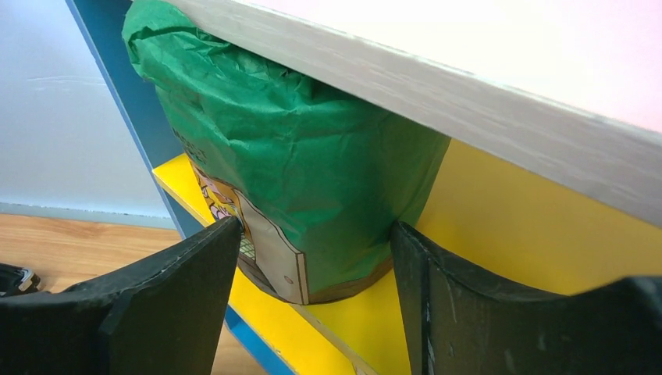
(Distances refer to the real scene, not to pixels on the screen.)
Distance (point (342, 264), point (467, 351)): 0.074 m
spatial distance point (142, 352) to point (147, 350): 0.002 m
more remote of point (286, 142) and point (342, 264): Point (342, 264)
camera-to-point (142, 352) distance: 0.073 m
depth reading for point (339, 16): 0.069 m
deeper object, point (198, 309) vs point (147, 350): Point (198, 309)
